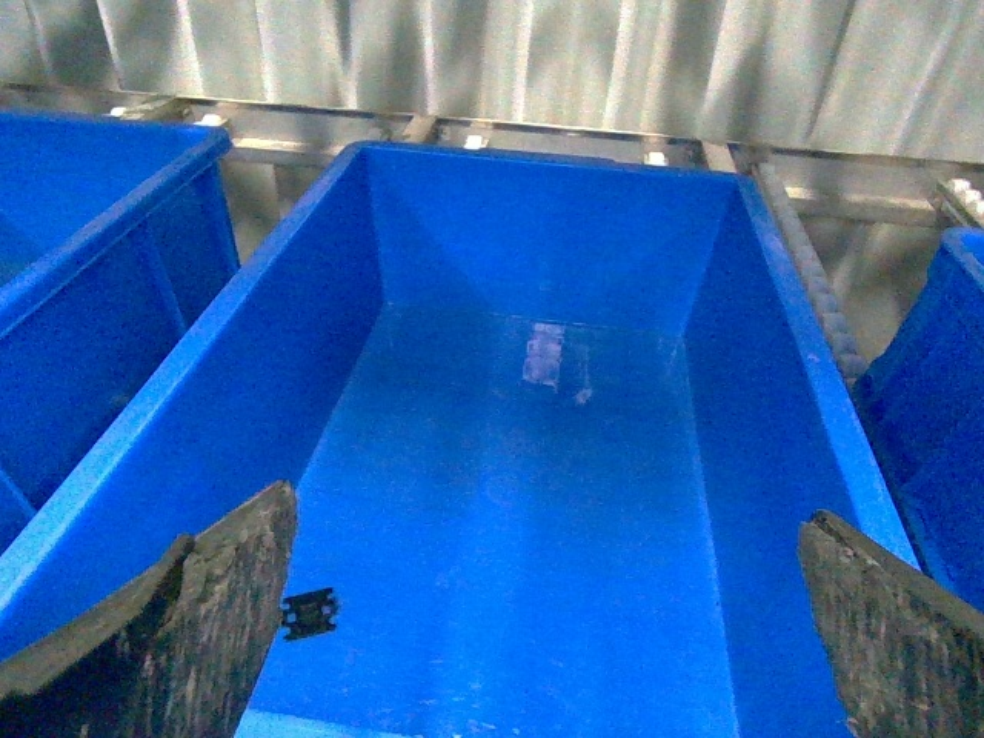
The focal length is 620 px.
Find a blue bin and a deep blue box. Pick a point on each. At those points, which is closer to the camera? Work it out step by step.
Blue bin: at (541, 385), depth: about 58.0 cm
Deep blue box: at (920, 392), depth: about 45.3 cm
Depths: 45.3 < 58.0
Closer: deep blue box
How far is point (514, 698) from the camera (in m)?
0.356
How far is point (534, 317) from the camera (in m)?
0.658
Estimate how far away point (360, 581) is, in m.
0.410
